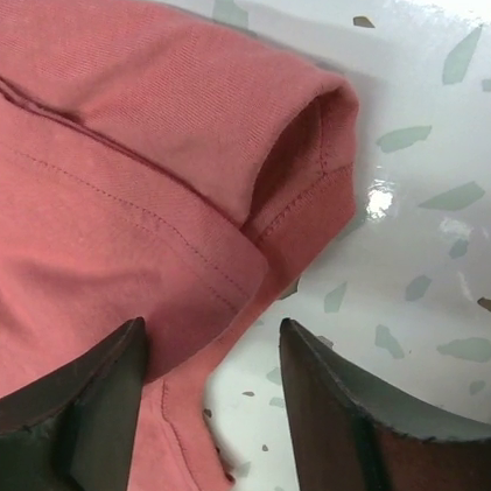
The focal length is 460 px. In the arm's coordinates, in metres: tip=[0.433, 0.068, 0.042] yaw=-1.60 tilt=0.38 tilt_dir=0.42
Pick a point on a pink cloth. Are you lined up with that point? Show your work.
Pink cloth: at (64, 165)
Where the gripper would land: (211, 326)
Error right in the picture ≈ -0.050 m
Error up in the picture ≈ 0.046 m
Picture right, in the arm's axes = (cos(yaw), sin(yaw)) = (cos(-1.60), sin(-1.60)) = (-0.029, -1.000)
Picture up, in the arm's axes = (-sin(yaw), cos(yaw)) = (1.000, -0.029)
Move = error right × picture right + error up × picture up = -0.050 × (-0.029, -1.000) + 0.046 × (1.000, -0.029) = (0.047, 0.049) m
New position = tip + move = (0.433, 0.068) + (0.047, 0.049) = (0.480, 0.117) m
Distance to move = √(0.047² + 0.049²) = 0.068 m
Lined up (within 0.02 m)? 0.068 ≥ 0.02, so no
